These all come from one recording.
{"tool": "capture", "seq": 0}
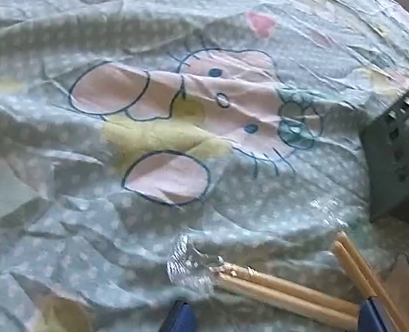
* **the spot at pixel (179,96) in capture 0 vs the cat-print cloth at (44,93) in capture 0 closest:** cat-print cloth at (44,93) in capture 0
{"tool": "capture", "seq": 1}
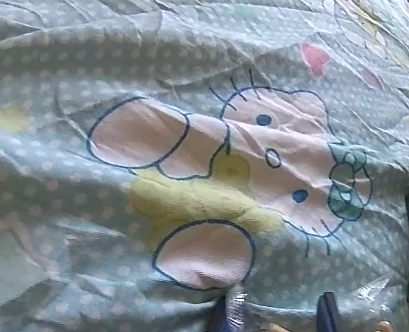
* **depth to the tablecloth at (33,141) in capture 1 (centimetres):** 10.7
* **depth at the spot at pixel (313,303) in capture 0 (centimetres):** 13.6
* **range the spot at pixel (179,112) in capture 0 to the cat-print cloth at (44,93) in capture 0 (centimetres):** 6.0
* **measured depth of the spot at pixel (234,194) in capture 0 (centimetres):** 15.2
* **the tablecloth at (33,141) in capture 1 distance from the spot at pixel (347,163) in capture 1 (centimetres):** 13.8
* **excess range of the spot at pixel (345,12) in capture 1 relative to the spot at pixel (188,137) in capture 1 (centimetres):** 13.6
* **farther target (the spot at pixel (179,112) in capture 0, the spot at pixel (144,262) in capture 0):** spot at pixel (179,112) in capture 0
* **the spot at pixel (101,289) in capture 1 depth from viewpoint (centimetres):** 9.6
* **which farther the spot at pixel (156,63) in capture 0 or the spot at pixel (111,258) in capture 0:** spot at pixel (156,63) in capture 0
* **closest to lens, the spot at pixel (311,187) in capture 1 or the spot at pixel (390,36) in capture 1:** spot at pixel (311,187) in capture 1
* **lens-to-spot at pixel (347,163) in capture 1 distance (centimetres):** 16.9
